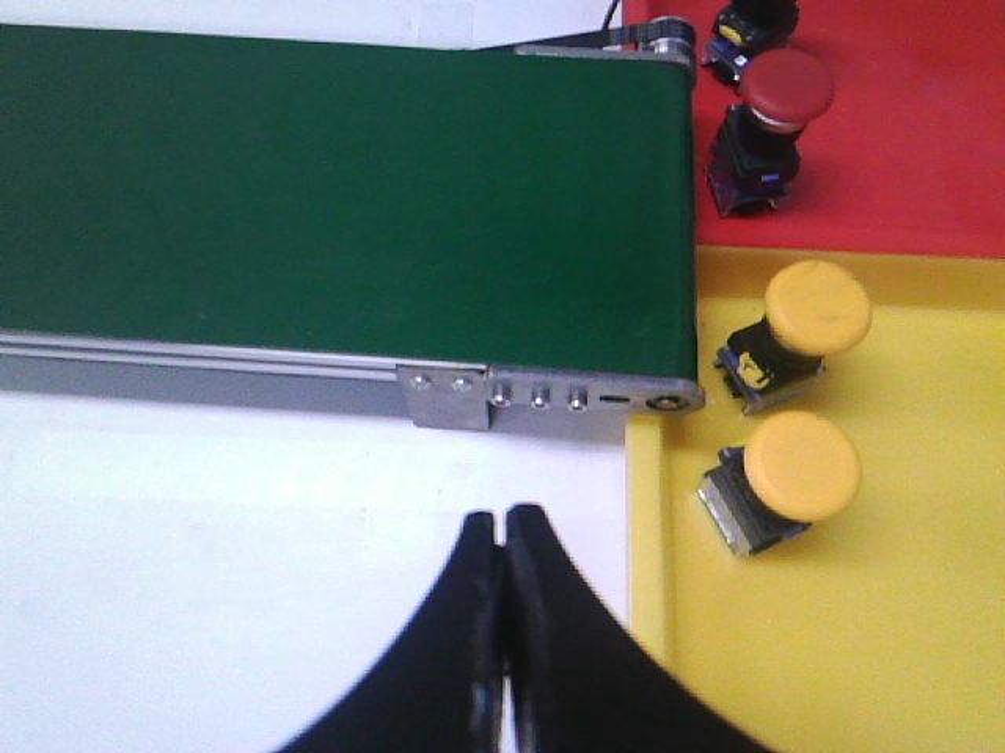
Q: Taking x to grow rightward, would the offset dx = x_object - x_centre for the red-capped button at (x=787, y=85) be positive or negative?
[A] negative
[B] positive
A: [B]
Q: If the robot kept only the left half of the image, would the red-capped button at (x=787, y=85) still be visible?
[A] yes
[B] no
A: [B]
